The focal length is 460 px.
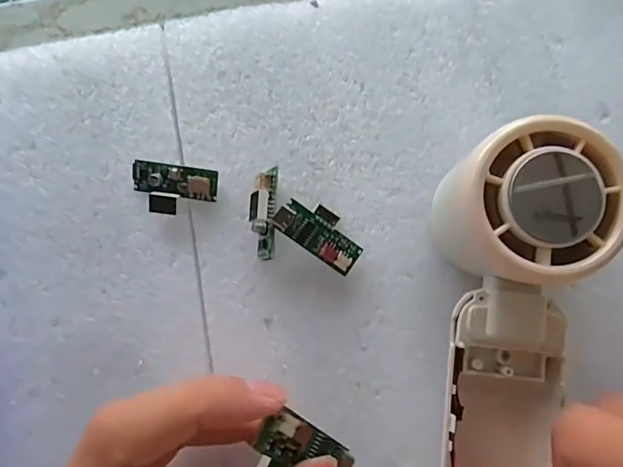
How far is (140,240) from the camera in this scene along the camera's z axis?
20.6 cm

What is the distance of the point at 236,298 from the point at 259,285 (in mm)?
11

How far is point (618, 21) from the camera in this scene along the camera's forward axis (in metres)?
0.231

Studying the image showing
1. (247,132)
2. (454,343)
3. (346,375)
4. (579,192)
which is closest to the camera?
(579,192)

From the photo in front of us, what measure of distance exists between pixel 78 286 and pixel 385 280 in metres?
0.132

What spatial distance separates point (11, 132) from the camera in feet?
0.713

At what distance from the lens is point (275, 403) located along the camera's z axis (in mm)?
130

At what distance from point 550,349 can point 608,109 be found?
0.411 feet

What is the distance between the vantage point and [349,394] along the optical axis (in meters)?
0.190

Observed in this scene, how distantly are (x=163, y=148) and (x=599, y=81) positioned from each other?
8.25 inches

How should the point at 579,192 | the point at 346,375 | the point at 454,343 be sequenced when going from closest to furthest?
1. the point at 579,192
2. the point at 454,343
3. the point at 346,375

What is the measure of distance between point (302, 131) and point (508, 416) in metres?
0.148

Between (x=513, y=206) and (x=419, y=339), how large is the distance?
73 mm

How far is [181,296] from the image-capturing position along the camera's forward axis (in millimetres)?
201

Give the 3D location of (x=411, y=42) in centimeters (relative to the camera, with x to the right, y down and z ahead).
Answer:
(4.9, -9.3, 22.5)

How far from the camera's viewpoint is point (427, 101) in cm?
21.7

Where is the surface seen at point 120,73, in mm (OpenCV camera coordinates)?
(-90, -76, 222)

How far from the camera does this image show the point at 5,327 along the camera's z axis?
19.9 centimetres

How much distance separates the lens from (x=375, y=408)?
18.9 centimetres

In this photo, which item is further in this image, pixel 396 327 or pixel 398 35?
pixel 398 35

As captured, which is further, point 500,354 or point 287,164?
point 287,164

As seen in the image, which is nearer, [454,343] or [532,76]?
[454,343]

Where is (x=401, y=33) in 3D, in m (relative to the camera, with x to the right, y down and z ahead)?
(0.044, -0.098, 0.226)
